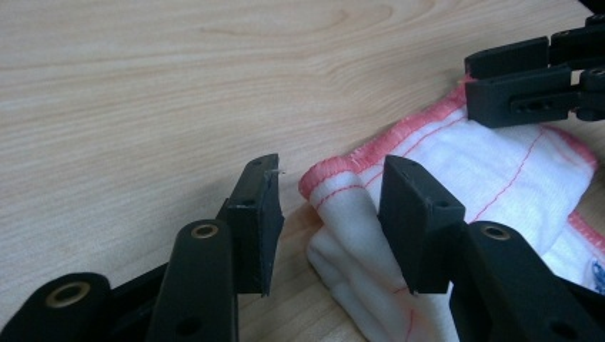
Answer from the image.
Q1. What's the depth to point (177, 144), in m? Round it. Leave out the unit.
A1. 0.13

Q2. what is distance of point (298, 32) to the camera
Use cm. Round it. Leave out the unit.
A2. 18

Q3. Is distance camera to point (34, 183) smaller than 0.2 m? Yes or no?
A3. Yes

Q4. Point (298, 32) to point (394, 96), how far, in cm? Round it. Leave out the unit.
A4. 7

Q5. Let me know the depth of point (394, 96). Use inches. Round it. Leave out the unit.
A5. 7

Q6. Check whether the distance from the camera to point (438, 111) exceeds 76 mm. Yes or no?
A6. Yes

